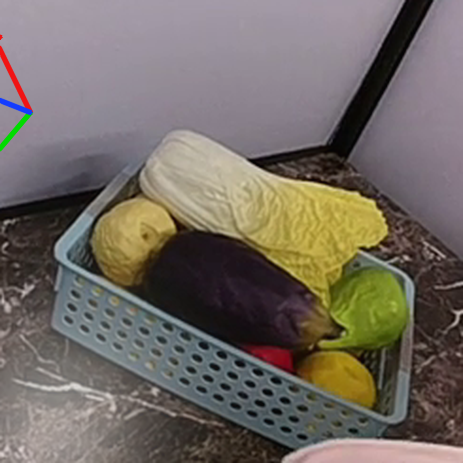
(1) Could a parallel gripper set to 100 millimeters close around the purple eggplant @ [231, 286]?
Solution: yes
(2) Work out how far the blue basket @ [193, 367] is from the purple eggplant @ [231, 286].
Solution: 84 millimeters
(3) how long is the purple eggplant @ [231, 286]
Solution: 133 millimeters
